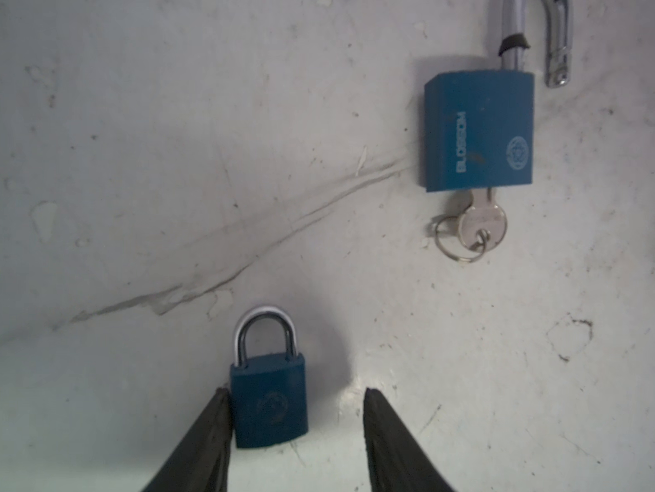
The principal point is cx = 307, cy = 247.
vector from the fingertips to the silver shackle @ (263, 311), camera axes (x forward, y left, z up), in cm?
[0.2, 1.2, 3.0]
Give the coordinates of the padlock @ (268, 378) relative to where the fingertips meet when the gripper is closed, in cm, camera axes x forward, y left, z up.
[-0.5, 1.0, 1.2]
How is the silver key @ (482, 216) positioned relative to the gripper's fingertips? Answer with x, y, z in cm, where the camera axes are x forward, y left, z up.
[0.7, -6.6, 6.1]
